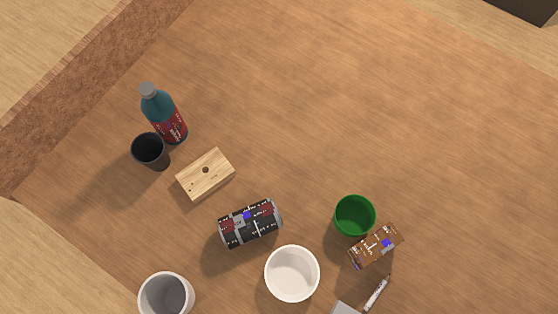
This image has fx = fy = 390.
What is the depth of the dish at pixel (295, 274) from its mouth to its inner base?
3 cm

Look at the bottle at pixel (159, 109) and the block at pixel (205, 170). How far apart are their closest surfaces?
7 cm

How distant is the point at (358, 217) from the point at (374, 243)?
9 cm

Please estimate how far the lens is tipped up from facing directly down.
20°

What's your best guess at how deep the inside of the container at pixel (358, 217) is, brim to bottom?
4 cm

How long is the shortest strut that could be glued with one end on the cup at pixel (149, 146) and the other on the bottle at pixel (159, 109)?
1 cm

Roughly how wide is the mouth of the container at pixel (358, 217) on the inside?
8 cm

